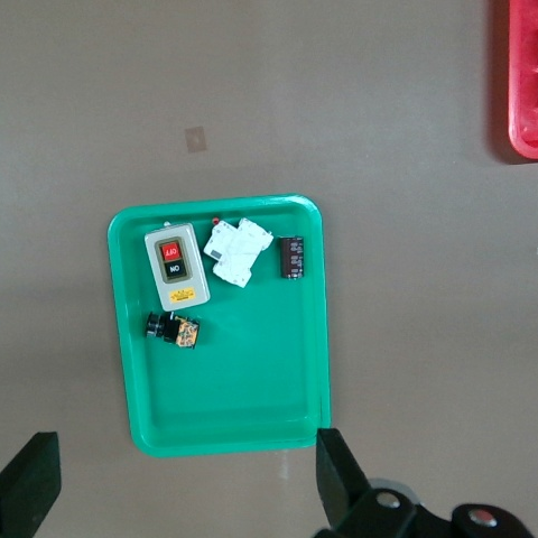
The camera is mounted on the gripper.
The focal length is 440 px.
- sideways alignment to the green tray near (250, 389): 5.4 cm to the right
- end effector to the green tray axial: 41.6 cm
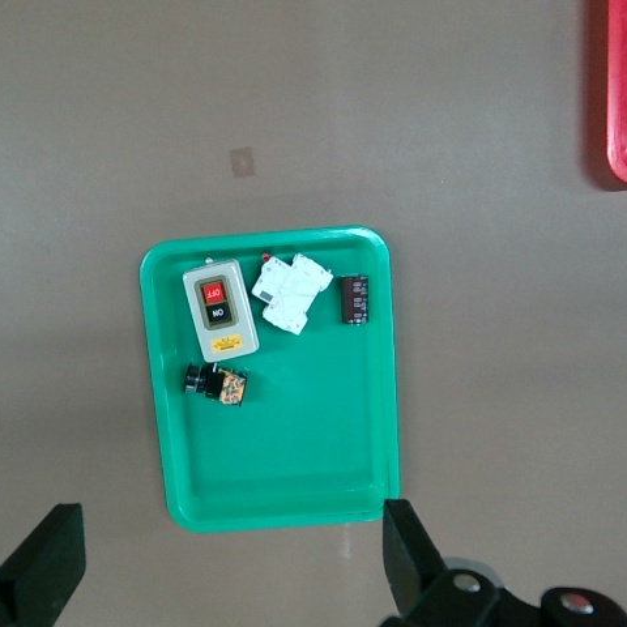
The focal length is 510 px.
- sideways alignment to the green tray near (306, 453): 5.4 cm to the right
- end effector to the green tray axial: 41.6 cm
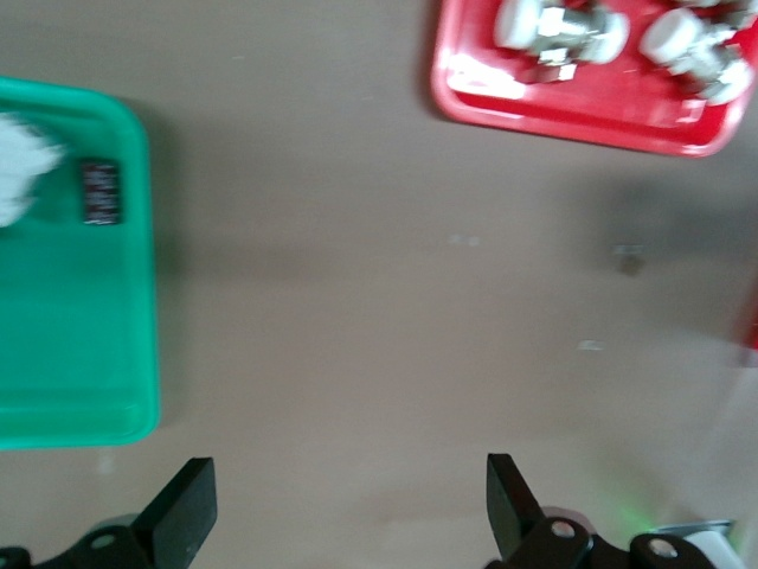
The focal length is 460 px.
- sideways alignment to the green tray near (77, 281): 26.9 cm to the left
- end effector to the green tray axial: 25.6 cm
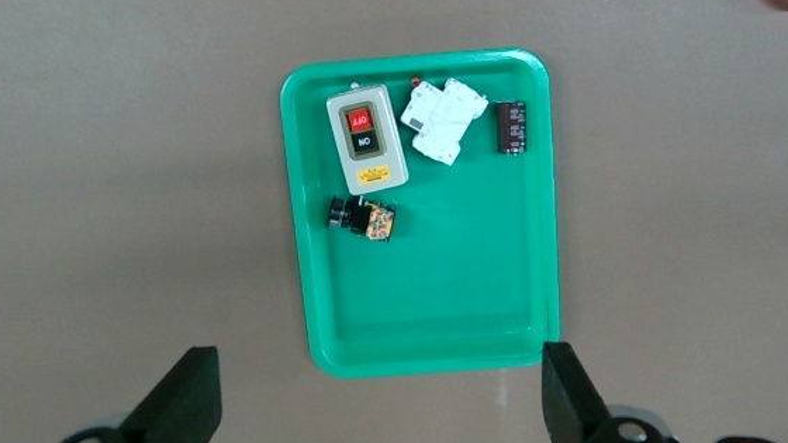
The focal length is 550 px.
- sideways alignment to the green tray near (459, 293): 5.4 cm to the right
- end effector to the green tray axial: 41.6 cm
